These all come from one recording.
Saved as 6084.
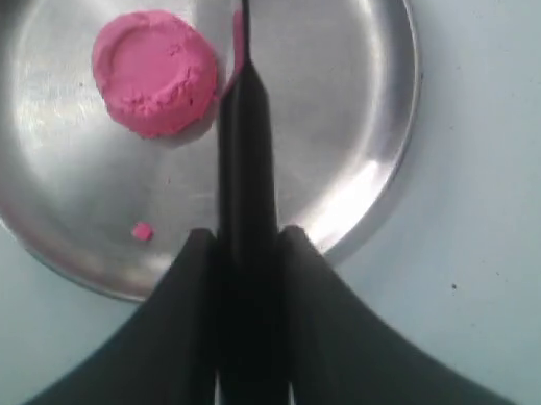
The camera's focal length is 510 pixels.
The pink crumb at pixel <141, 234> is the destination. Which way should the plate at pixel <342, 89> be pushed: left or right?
left
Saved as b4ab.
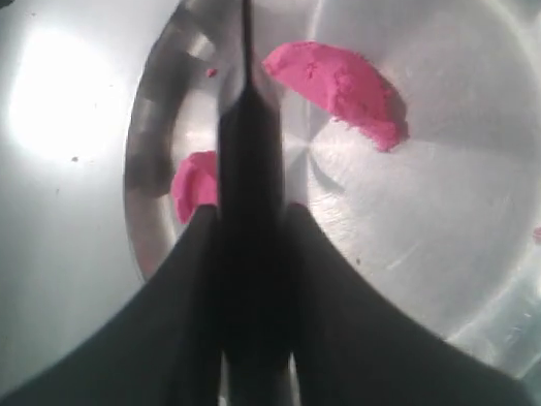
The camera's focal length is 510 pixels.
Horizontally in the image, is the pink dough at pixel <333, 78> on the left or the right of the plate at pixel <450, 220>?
left
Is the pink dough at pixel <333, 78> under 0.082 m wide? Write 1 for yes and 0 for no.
1
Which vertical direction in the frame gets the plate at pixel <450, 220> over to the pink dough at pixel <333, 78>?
up
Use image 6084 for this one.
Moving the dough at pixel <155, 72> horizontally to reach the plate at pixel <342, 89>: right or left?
right
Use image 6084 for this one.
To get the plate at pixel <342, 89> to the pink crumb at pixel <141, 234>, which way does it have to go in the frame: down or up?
down
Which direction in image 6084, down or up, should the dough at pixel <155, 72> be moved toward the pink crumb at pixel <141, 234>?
down
